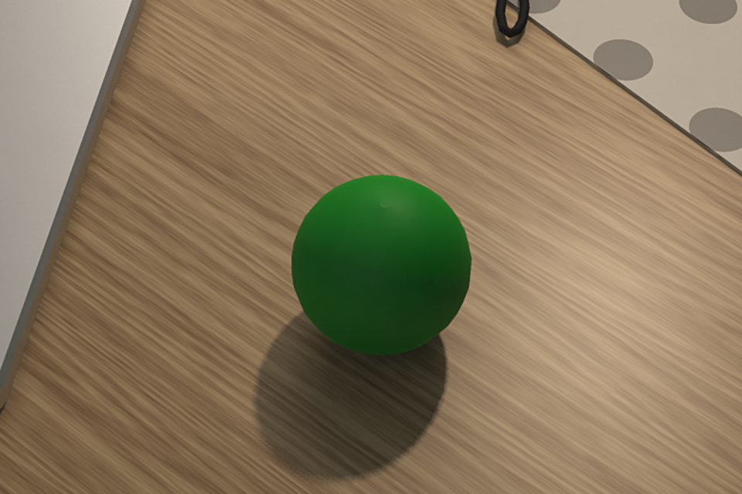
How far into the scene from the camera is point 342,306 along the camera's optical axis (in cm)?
57.8

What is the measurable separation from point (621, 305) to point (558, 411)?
0.163 ft

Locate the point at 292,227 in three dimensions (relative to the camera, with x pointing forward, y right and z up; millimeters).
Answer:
(647, -27, 7)

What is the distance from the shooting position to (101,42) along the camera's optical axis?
2.253 feet

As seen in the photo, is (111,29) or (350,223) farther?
(111,29)

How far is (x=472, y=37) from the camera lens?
71.2 centimetres

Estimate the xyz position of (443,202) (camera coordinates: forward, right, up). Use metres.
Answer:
(0.593, 0.022, 0.014)

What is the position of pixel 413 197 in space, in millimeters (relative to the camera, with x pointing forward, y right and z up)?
(583, 13, 15)

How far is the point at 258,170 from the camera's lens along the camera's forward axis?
664mm

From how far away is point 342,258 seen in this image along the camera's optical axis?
574 millimetres

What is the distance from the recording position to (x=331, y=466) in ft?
1.915

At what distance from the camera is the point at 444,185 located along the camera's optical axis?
662mm

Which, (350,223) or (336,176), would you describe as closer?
(350,223)

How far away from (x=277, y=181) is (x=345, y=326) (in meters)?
0.095

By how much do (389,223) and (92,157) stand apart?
140 mm

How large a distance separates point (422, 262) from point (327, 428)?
6.2cm

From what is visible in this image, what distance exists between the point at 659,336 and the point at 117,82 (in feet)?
0.709

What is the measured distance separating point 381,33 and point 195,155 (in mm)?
92

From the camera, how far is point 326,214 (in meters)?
0.583

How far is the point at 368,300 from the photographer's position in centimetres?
57.4

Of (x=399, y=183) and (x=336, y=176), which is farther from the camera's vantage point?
(x=336, y=176)
